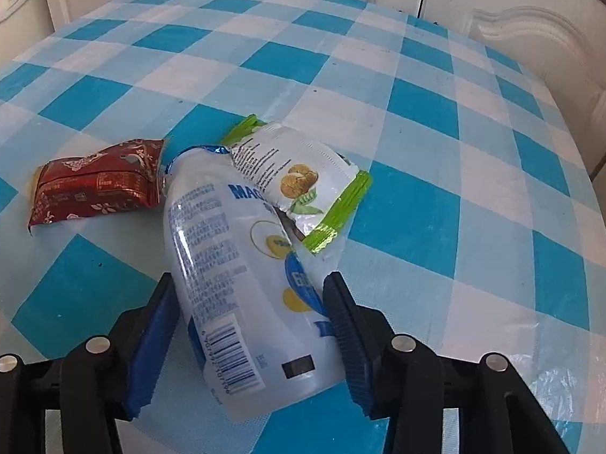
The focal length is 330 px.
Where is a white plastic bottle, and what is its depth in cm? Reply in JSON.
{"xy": [260, 332], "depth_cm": 8.4}
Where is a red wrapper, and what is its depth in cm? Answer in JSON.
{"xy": [118, 178], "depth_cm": 13.9}
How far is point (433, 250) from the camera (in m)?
0.142
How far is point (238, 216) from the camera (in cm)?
10.1
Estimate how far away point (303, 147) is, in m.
0.149
